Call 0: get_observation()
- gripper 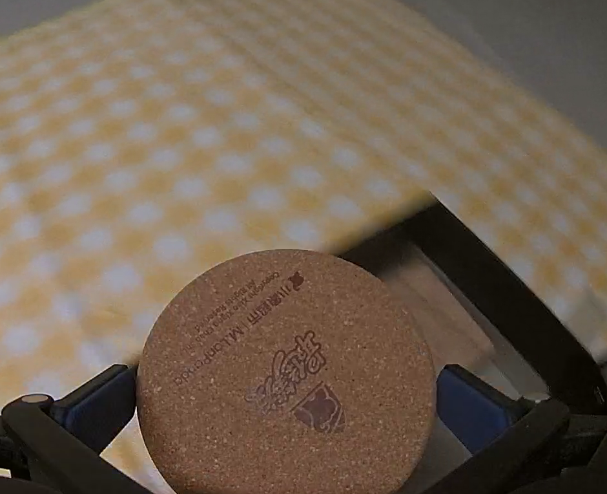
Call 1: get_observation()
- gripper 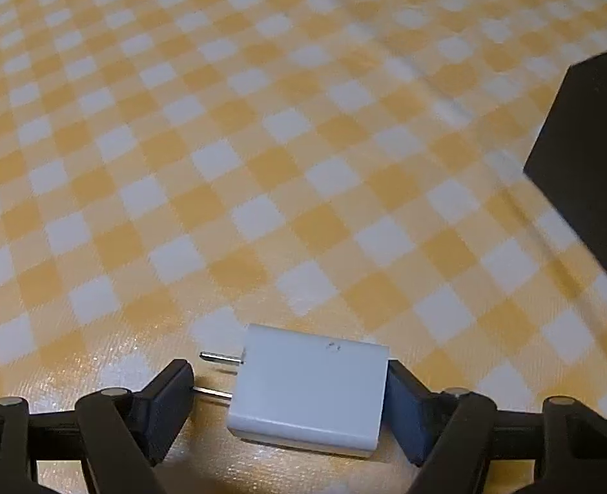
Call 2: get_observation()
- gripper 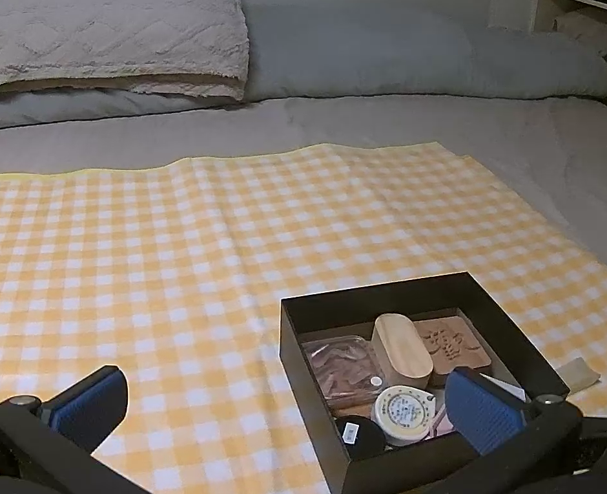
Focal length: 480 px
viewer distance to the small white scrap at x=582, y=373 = 43 cm
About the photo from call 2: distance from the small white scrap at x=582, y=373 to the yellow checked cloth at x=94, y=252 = 59 cm
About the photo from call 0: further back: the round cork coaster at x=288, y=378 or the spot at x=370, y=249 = The spot at x=370, y=249
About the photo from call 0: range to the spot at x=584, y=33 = 64 cm
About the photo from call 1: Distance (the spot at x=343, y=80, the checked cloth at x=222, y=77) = 7 cm
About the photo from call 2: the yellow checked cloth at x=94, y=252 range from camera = 58 cm
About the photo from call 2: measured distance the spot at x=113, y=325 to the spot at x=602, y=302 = 60 cm
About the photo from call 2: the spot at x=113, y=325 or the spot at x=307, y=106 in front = The spot at x=113, y=325
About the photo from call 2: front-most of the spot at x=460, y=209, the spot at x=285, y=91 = The spot at x=460, y=209
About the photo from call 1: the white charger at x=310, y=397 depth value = 14 cm
